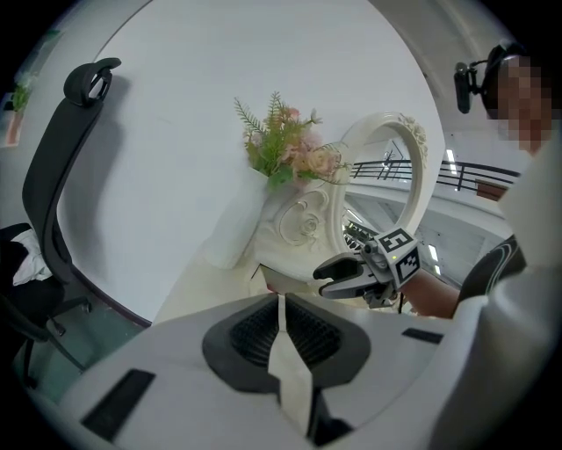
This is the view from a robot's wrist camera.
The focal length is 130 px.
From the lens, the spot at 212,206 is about 33.2 centimeters away.
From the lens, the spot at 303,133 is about 18.8 centimeters away.
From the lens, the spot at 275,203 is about 37.4 centimeters away.
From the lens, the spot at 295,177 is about 21.9 centimeters away.
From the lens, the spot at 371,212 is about 404.2 centimeters away.
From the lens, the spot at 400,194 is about 243.5 centimeters away.
